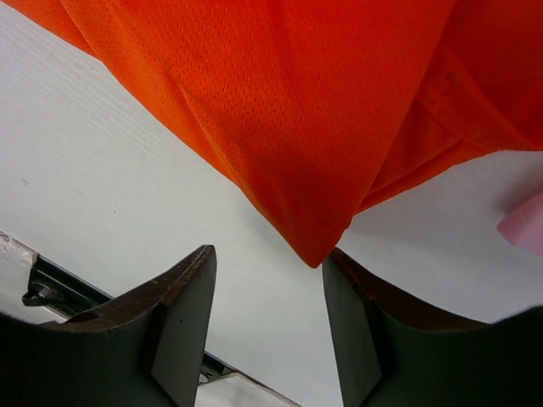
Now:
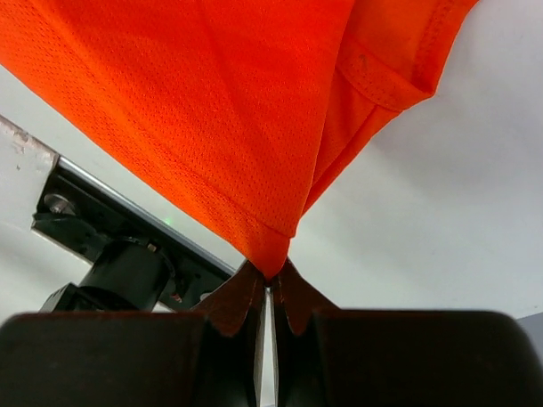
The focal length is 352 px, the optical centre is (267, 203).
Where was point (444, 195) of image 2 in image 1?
hidden
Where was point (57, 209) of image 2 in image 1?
[42, 295]
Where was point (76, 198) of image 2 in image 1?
[56, 287]
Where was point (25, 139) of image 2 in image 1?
[6, 240]
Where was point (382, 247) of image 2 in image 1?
hidden
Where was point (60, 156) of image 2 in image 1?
[38, 254]
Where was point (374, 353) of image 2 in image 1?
on the gripper
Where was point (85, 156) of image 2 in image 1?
[58, 257]
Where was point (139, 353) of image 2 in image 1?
on the gripper
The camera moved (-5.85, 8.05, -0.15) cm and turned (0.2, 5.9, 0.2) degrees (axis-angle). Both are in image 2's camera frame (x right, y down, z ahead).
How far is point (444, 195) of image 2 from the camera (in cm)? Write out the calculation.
In image 1: hidden, so can't triangulate
Depth by eye ≈ 21.7 cm
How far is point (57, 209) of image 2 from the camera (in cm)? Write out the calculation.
In image 1: (42, 295)
Lens distortion: small
Corrected for the turn = (42, 295) rotated by (-0.2, -5.9, -0.2) degrees = (-13, 304)
Shift in y = 304 - 209 = 95 px
Pixels from centre = 304 - 203 = 101 px
Depth = (focal length * move down - pixels from centre * move ahead) / shift = (352 * 8.05 - 101 * (-0.15)) / 95 = (2833.6 - (-15.15)) / 95 = 2848.75 / 95 = 30.0 cm
